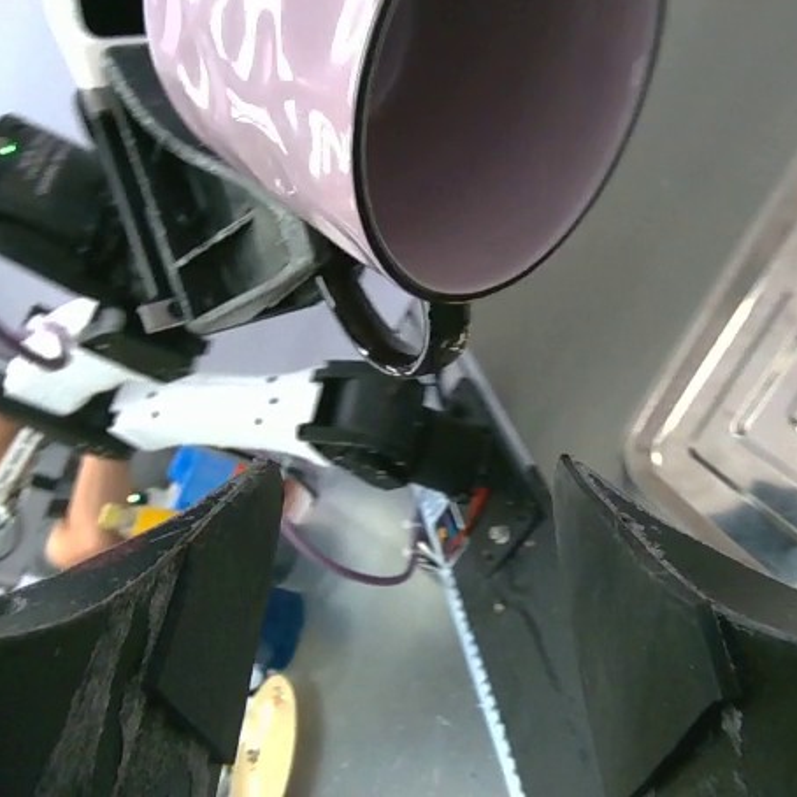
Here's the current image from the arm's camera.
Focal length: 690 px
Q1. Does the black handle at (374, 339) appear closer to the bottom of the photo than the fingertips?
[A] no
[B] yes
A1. [A] no

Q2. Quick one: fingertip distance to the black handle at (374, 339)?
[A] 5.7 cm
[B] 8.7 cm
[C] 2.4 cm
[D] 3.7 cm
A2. [A] 5.7 cm

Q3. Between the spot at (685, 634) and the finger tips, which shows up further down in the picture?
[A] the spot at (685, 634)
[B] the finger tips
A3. [A] the spot at (685, 634)

